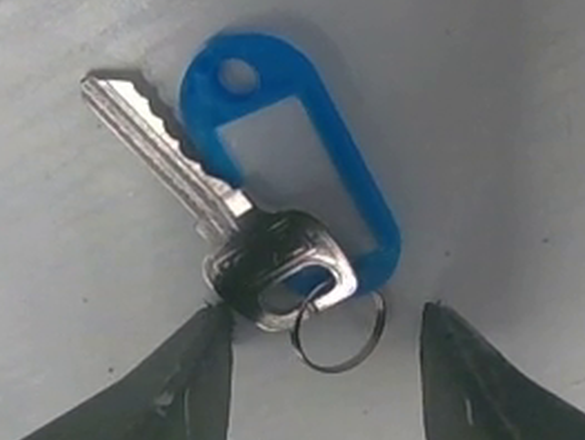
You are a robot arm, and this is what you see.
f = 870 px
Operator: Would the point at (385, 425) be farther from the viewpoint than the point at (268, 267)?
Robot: yes
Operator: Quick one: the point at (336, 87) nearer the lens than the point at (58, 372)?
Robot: yes
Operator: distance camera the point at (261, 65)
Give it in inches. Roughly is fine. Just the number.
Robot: 5
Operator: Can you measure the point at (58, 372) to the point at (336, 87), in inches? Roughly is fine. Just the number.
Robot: 3
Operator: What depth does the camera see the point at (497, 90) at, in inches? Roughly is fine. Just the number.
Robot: 5
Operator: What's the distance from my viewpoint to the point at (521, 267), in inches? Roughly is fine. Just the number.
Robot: 6
